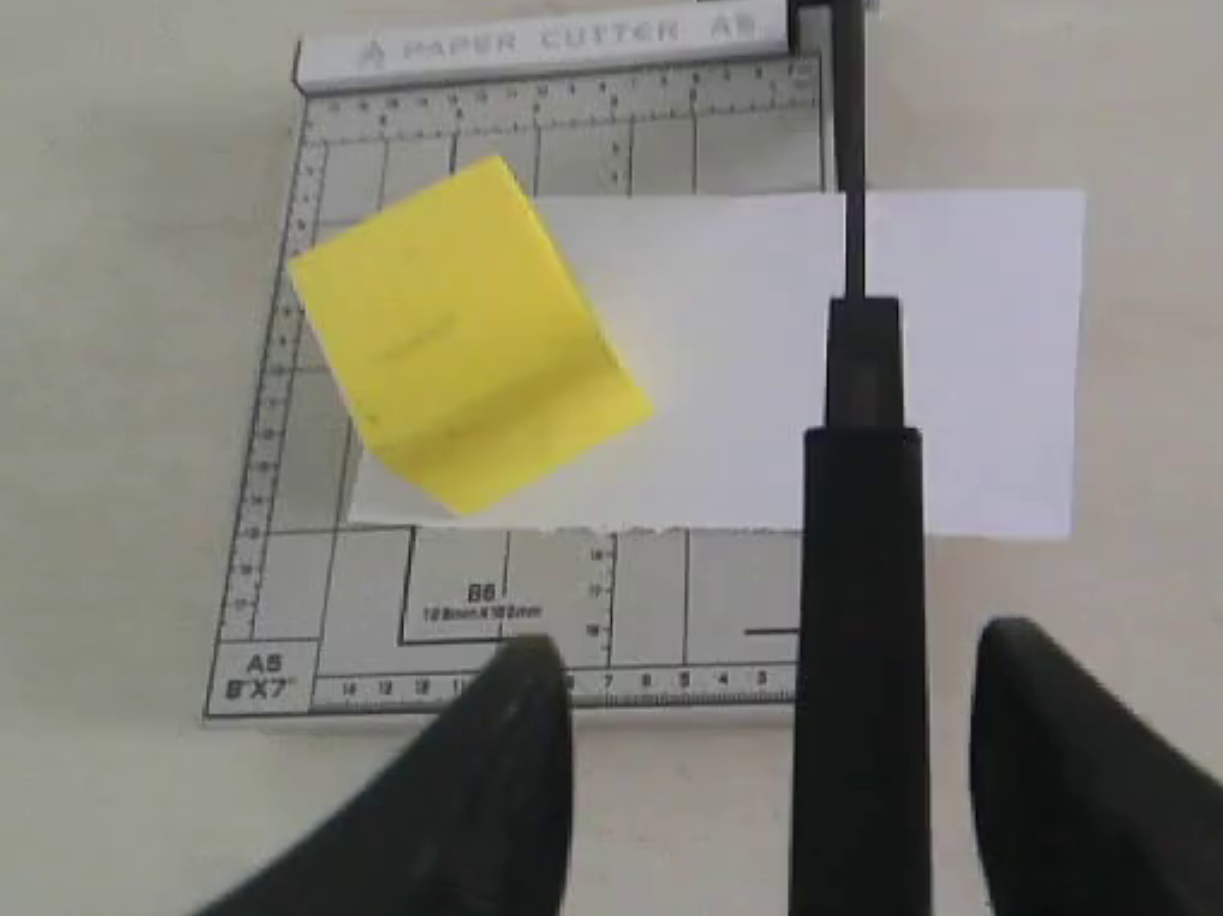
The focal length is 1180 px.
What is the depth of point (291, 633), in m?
0.336
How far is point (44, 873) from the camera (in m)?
0.353
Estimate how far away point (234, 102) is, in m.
0.472
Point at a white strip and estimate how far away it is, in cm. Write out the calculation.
Location: (717, 30)
Edge pixels: (295, 65), (786, 23)
Size in pixels = sqrt((786 - 295)**2 + (65 - 23)**2) = 493 px
True size ~ 17.6 cm
Distance from the camera = focal length * true size / size in pixels = 1180 * 17.6 / 493 = 42.1 cm
